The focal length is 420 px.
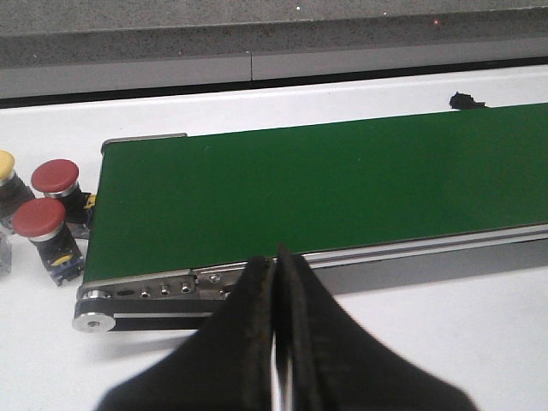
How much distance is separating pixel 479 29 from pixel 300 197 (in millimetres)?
391

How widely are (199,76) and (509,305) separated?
43.7 centimetres

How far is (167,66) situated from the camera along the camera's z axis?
53.7cm

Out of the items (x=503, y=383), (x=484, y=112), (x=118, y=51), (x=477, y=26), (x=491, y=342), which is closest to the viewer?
(x=503, y=383)

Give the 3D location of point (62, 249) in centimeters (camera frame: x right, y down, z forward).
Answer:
(-17.5, 5.2, 35.0)

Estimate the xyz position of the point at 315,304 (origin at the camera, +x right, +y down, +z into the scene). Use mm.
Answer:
(9, 25, 88)

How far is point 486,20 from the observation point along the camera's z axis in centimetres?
55.6

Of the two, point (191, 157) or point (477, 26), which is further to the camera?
point (477, 26)

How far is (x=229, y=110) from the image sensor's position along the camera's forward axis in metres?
0.55

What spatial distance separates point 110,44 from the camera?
0.50 m

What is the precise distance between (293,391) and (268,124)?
18.15 inches

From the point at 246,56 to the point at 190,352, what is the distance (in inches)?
20.30

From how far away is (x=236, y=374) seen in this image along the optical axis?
0.06m

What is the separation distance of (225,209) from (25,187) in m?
0.20

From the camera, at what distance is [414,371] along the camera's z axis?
0.212ft

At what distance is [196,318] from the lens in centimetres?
31.7

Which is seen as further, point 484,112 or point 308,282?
point 484,112

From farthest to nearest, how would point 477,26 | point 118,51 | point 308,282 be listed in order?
point 477,26
point 118,51
point 308,282

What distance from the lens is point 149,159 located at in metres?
0.39

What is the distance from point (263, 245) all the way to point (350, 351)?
0.26 meters

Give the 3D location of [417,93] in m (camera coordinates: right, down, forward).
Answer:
(0.196, -0.127, 0.580)

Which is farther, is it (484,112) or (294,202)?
(484,112)

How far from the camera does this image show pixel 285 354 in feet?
0.34
